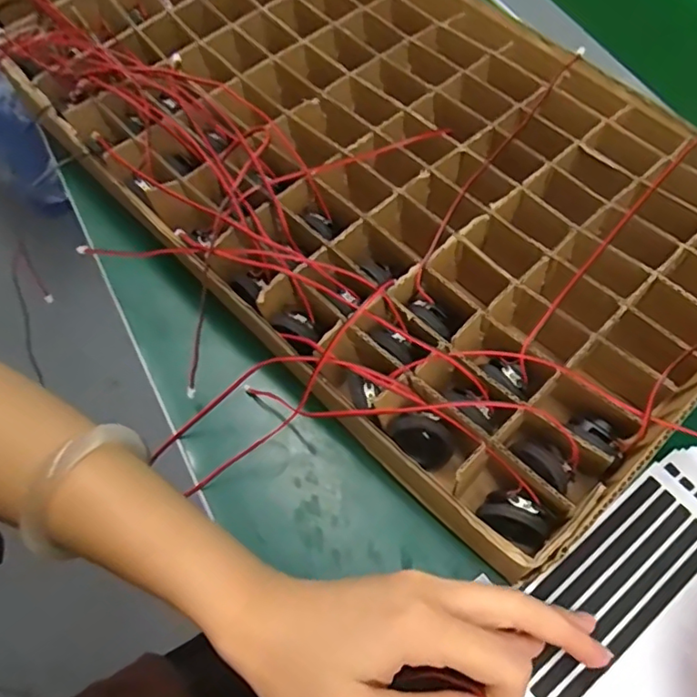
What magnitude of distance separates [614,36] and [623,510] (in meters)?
1.123

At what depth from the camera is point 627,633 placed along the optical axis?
233mm

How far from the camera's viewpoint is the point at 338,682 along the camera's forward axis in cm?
19.1

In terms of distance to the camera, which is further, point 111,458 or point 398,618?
point 111,458

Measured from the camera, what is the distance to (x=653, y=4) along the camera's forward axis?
1.016 metres

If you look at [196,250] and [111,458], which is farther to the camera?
[196,250]

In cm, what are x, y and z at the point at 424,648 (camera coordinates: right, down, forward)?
(2.6, 10.4, 19.2)

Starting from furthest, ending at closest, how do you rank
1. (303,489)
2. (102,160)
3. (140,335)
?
(140,335), (102,160), (303,489)

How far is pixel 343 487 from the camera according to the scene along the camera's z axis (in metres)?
0.285

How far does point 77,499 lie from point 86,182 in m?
0.236

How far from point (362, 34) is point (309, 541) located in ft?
1.070

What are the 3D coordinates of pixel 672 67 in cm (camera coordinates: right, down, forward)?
(60.5, -52.0, 104.8)

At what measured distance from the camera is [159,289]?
49.3 cm

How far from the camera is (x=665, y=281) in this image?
268 millimetres

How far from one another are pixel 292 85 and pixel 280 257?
0.160 m

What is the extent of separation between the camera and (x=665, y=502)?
260 mm

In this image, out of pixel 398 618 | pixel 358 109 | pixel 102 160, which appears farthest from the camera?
pixel 358 109

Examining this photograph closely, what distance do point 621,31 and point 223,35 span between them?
38.95 inches

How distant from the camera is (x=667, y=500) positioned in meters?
0.260

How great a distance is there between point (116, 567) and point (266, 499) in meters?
0.070

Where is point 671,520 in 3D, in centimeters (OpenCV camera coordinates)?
(15.3, 8.2, 25.5)

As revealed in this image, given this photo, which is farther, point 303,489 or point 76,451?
point 303,489

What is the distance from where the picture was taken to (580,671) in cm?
22.9
